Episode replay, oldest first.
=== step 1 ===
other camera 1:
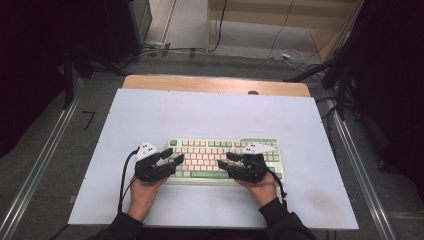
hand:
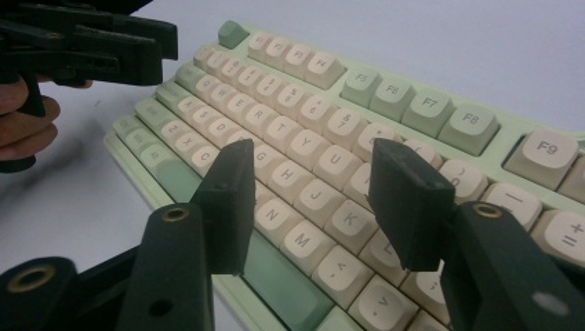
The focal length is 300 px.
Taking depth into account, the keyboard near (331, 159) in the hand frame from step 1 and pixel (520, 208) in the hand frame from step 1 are 7 cm apart.
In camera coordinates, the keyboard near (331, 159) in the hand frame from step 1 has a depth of 14 cm.
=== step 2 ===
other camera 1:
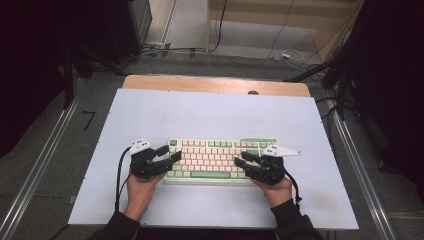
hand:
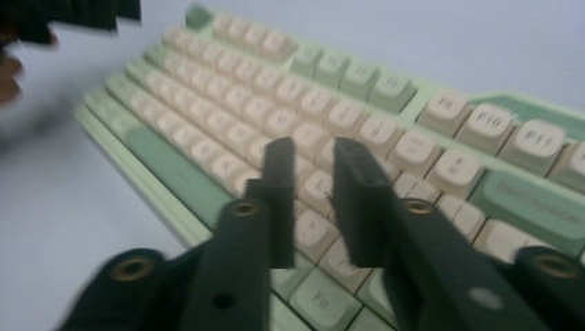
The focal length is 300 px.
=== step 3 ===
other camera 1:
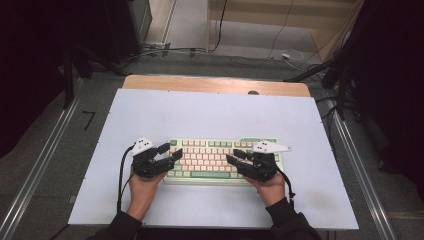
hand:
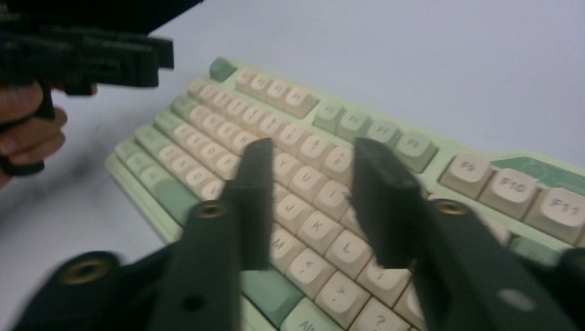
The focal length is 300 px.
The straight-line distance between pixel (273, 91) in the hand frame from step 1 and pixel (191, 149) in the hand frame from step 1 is 6 cm.
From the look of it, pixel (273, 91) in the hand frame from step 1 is 17 cm from the camera.
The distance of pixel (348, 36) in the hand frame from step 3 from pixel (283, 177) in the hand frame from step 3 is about 21 cm.
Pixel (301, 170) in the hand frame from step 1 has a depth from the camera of 14 cm.
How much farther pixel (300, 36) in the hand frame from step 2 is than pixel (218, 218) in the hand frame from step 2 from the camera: 19 cm.
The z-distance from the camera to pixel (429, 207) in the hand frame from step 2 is 7 cm.
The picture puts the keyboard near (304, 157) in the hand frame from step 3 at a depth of 18 cm.
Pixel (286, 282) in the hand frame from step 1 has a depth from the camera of 12 cm.
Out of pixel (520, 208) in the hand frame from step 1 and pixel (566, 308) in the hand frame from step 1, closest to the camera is pixel (566, 308) in the hand frame from step 1.
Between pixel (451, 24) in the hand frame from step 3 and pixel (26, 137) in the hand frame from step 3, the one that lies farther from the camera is pixel (451, 24) in the hand frame from step 3.
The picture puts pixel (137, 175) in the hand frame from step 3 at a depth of 21 cm.
